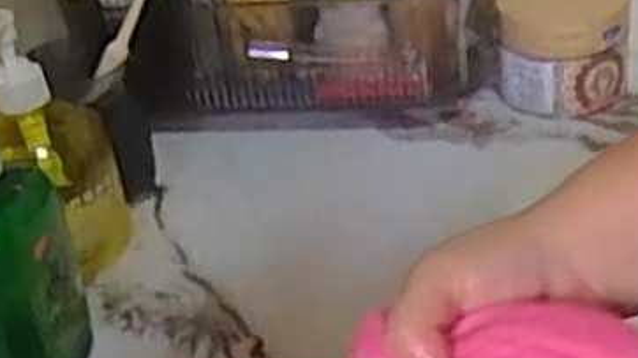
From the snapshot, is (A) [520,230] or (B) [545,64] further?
(B) [545,64]

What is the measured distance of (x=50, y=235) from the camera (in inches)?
23.59

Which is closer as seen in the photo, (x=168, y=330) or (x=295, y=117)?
(x=168, y=330)

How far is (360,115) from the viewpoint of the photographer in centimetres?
81.5

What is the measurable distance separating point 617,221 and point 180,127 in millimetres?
483

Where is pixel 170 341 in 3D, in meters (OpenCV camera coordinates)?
(-0.085, 0.093, 0.636)

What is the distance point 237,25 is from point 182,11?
51 mm

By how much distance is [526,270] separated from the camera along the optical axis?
1.399 feet

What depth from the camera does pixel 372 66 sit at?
76.6 centimetres

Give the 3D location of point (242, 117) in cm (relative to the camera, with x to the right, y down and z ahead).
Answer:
(-5.8, -4.7, 82.7)

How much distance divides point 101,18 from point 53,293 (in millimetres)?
277

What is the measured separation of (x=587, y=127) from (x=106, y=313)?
35.6 cm

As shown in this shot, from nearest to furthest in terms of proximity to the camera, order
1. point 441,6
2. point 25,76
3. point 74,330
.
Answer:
point 74,330 < point 25,76 < point 441,6

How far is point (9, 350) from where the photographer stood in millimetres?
585

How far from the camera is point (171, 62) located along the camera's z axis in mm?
847

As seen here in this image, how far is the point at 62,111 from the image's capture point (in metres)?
0.688

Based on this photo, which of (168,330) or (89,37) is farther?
(89,37)

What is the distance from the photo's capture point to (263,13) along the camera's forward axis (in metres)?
0.760

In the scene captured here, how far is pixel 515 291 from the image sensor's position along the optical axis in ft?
1.396

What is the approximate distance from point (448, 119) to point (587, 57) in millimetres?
114

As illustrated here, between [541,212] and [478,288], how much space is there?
0.145ft

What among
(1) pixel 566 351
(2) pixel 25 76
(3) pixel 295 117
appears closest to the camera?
(1) pixel 566 351

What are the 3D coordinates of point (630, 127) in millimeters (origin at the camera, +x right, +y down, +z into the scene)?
(224, -37, 779)
